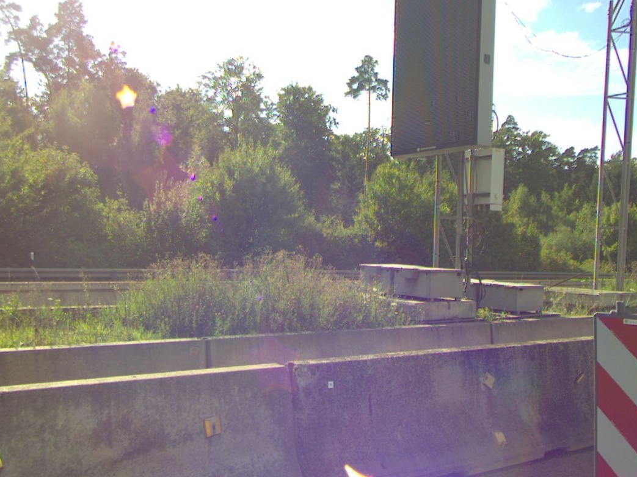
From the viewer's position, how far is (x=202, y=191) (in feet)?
100

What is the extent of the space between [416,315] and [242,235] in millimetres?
25269

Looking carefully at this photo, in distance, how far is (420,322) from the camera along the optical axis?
628 centimetres

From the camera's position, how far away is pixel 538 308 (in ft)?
26.4

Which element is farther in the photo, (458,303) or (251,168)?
(251,168)

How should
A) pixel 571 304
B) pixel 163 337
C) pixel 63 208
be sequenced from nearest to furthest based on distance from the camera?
pixel 163 337 < pixel 571 304 < pixel 63 208

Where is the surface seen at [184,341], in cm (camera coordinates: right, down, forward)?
(-106, 78, 464)

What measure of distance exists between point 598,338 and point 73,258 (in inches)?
959

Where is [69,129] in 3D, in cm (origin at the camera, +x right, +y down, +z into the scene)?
(-2030, -864, 4730)

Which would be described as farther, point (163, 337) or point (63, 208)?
point (63, 208)

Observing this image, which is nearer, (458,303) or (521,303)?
(458,303)

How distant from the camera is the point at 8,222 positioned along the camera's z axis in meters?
23.3

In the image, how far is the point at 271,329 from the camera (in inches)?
209

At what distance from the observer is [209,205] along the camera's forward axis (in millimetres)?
30288

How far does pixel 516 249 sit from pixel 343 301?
40439mm

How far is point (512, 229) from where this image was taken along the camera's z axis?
42.9 metres

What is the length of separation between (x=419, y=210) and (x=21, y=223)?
23081 mm

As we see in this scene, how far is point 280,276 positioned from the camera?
20.5 ft

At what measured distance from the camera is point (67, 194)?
27974mm

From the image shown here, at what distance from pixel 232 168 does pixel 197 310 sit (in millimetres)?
25845

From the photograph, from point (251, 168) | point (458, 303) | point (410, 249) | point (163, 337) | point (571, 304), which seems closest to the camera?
point (163, 337)

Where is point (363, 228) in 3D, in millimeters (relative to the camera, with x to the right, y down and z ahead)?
(2669, -572, 37644)

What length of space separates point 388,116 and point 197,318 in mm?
3949
